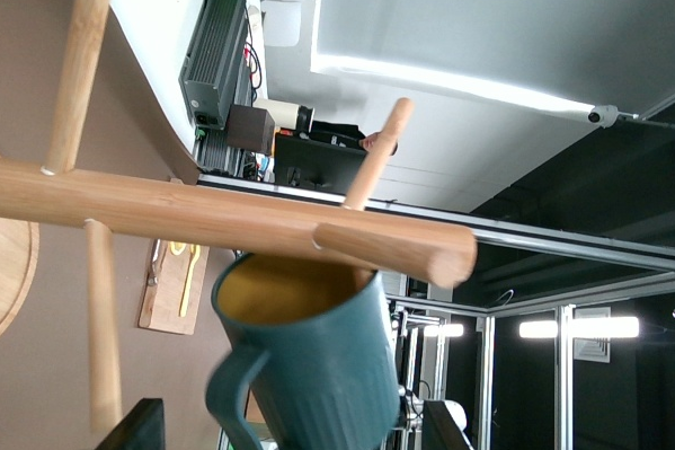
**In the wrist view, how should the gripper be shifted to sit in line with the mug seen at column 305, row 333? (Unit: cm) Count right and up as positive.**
0.3, 2.4

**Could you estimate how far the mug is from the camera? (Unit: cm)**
17.8

